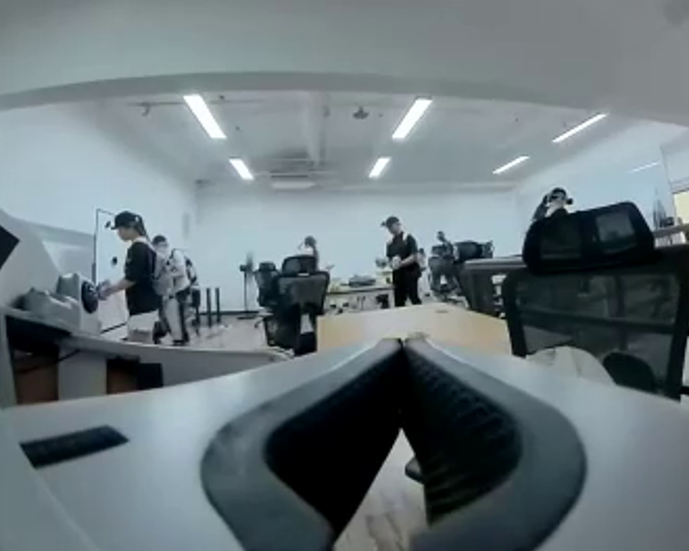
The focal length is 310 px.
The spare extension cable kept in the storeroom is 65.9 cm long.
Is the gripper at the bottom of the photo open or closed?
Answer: The gripper looks closed, with its fingertips meeting.
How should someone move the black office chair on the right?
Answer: Hold its frame and roll it slowly
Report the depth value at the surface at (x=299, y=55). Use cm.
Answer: 154 centimetres.
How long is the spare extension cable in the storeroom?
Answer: 65.9 cm
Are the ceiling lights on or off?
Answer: They are on
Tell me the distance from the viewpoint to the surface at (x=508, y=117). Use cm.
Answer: 390 centimetres.
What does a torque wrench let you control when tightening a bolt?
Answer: How much turning force is applied
